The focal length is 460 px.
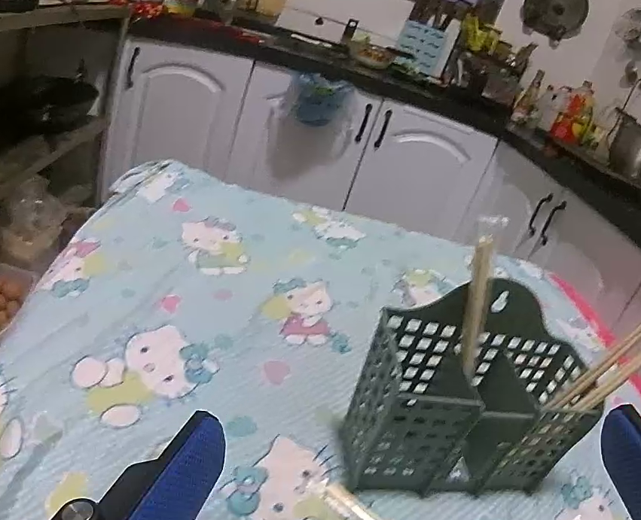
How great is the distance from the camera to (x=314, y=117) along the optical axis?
127.3 centimetres

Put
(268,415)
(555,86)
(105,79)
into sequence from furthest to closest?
(555,86)
(105,79)
(268,415)

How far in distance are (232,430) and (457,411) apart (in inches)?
6.61

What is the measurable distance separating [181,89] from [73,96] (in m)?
0.338

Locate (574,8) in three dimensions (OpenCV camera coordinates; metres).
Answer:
(1.026, -1.120, 1.568)

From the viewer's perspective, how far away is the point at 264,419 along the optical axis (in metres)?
0.350

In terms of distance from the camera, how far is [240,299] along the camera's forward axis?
1.566 feet

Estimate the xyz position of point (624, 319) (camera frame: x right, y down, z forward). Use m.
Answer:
(0.568, 0.107, 0.733)

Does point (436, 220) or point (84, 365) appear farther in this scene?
point (436, 220)

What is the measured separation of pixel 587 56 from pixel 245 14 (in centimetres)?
148.0

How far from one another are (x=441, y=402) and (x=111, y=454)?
22.7 cm

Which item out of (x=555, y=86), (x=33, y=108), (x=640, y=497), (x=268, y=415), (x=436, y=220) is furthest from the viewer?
(x=555, y=86)

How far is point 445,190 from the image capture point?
147.7 centimetres

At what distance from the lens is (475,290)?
303 mm

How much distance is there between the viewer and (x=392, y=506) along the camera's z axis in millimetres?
302

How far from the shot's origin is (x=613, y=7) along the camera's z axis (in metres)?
1.571

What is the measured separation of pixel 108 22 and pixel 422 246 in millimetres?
1156

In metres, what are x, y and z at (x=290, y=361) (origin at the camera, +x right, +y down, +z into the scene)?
(-0.029, 0.092, 0.417)

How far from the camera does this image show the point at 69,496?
239 mm

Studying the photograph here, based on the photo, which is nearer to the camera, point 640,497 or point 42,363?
point 640,497

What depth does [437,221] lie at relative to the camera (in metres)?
1.533

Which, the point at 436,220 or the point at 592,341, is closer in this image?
the point at 592,341

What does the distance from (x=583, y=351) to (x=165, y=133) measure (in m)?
1.292
